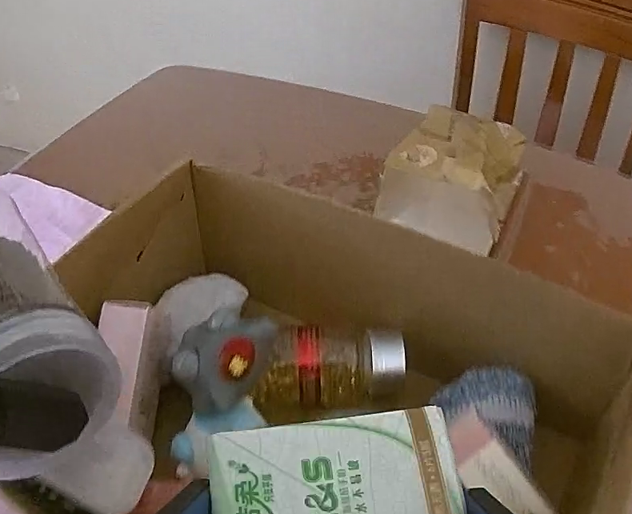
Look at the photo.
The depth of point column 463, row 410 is 0.296 metres.
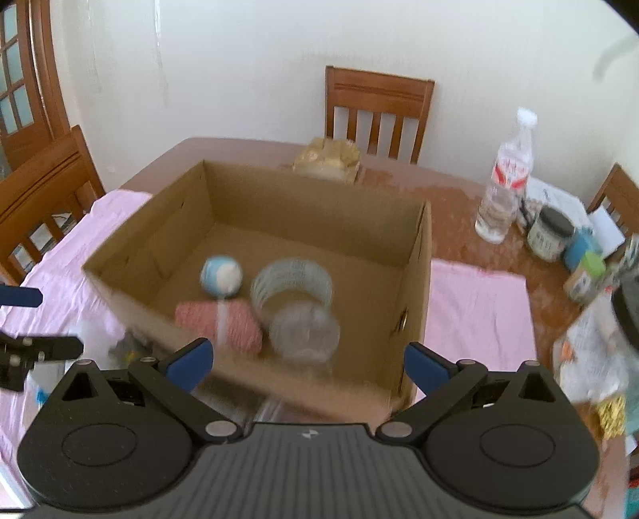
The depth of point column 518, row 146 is 0.308 metres.
